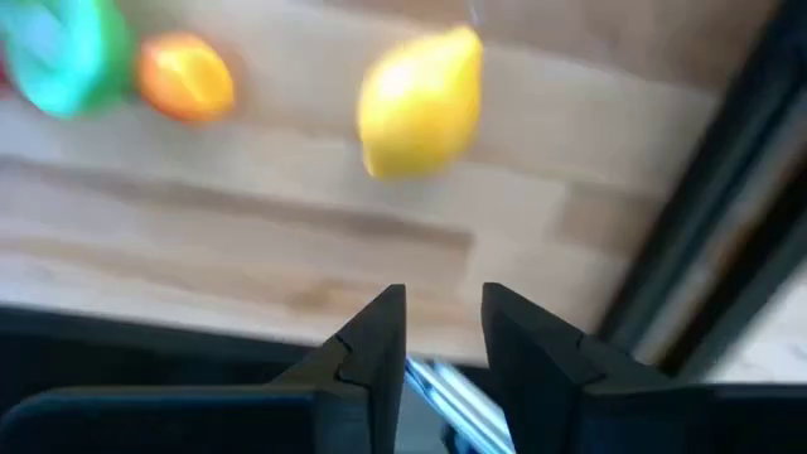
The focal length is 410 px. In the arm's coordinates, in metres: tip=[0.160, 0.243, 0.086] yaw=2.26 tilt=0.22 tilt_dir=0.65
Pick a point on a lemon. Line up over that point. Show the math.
Lemon: at (420, 104)
Going straight down, the gripper lands at: (436, 155)
Error right in the picture ≈ -0.008 m
Error up in the picture ≈ 0.034 m
Picture right, in the arm's axes = (cos(yaw), sin(yaw)) = (cos(2.26), sin(2.26)) = (-0.636, 0.772)
Picture up, in the arm's axes = (-sin(yaw), cos(yaw)) = (-0.772, -0.636)
Move = error right · picture right + error up · picture up = -0.008 · (-0.636, 0.772) + 0.034 · (-0.772, -0.636) = (-0.021, -0.028) m
New position = tip + move = (0.160, 0.243) + (-0.021, -0.028) = (0.139, 0.215) m
Distance to move = √((-0.021)² + (-0.028)²) = 0.035 m
Already lined up (within 0.02 m)? 0.035 ≥ 0.02, so no
